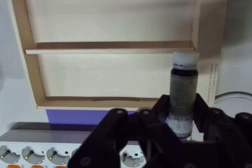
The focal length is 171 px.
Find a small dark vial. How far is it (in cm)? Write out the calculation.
Pixel: (183, 93)
Endpoints: (169, 93), (195, 95)
Span in pixels = √((195 - 169)² + (95 - 93)²) = 26 px
Real span ≈ 2.4 cm
Depth = focal length · real span / span in pixels = 171 · 2.4 / 26 = 15.8 cm
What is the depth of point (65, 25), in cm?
25.4
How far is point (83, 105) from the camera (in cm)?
27.6
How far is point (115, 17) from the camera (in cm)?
25.1
